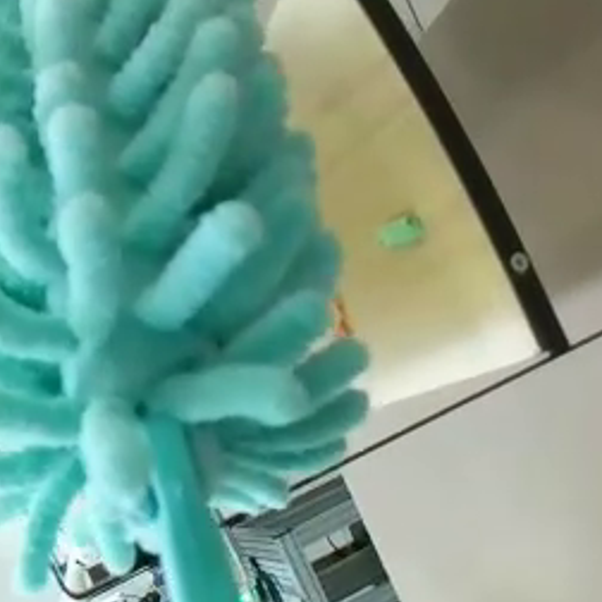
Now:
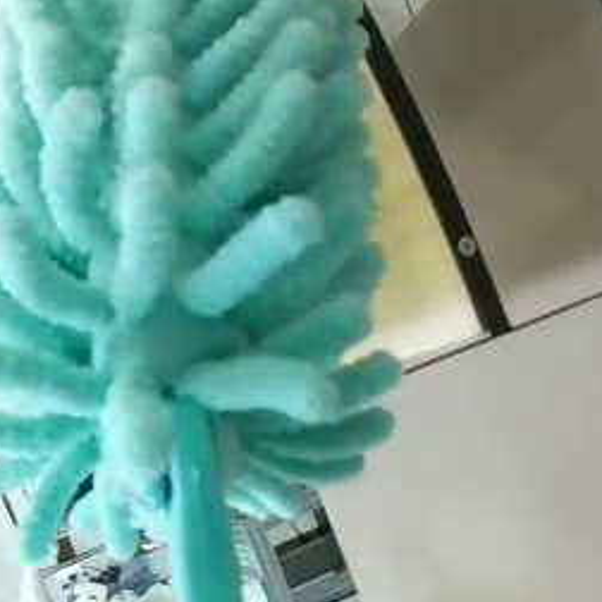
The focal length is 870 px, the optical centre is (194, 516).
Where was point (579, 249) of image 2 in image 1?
out of view
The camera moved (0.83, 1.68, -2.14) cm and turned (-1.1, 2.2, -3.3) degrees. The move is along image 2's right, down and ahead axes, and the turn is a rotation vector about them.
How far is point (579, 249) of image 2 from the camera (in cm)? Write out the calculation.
In image 1: out of view, so can't triangulate
Depth ~ 56.1 cm
